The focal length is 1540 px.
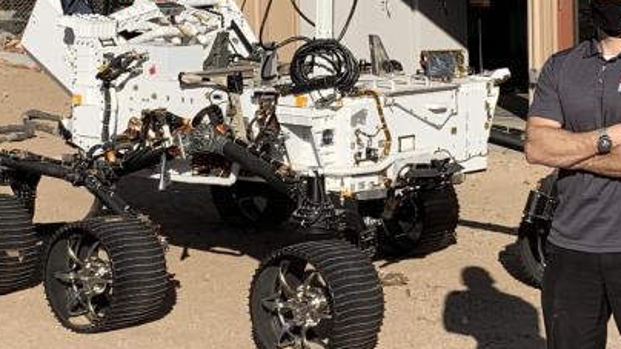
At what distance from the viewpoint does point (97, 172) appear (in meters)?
9.43

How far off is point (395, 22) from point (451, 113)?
424 inches

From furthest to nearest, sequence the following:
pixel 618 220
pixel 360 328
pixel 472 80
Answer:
pixel 472 80 > pixel 360 328 > pixel 618 220

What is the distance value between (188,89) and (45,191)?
371 cm

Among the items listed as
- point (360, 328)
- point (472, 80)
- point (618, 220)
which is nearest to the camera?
point (618, 220)

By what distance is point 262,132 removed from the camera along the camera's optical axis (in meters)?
8.63

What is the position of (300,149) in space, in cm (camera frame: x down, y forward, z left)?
(-13, 838, 5)

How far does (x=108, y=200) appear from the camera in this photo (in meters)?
9.22

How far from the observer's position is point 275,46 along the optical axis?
9131 mm

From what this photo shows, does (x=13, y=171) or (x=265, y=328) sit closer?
(x=265, y=328)

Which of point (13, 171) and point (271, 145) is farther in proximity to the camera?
point (13, 171)

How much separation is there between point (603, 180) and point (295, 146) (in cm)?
334

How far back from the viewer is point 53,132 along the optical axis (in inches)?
586

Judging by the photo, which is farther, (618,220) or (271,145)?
(271,145)

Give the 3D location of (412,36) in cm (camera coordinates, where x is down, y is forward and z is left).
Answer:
(-179, 1989, -132)

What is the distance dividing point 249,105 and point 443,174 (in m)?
1.17

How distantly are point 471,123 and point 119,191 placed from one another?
426 cm

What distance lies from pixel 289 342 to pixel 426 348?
2.41 feet

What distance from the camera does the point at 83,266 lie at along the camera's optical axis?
8.56 m

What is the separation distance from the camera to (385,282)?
9.50 meters

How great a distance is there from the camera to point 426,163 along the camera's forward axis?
869cm

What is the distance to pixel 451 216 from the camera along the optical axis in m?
10.1

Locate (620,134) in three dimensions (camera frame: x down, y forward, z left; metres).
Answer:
(-0.13, 5.15, -1.04)
